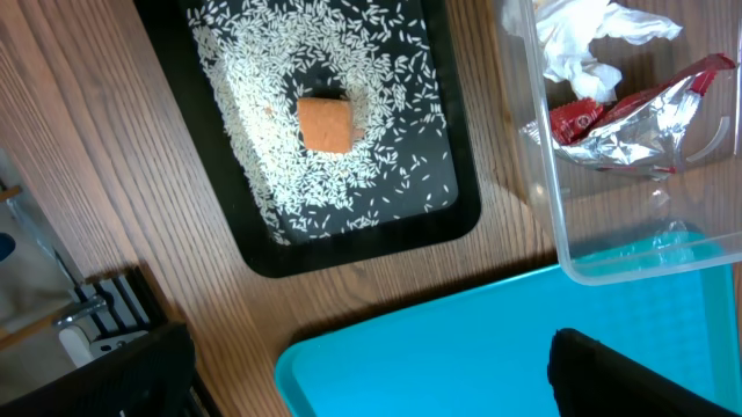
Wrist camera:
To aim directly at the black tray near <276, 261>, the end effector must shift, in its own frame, down.
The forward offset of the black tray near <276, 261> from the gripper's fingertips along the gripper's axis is 0.19 metres.
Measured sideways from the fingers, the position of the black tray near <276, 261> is 0.08 metres to the left.
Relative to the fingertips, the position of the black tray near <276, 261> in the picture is higher.
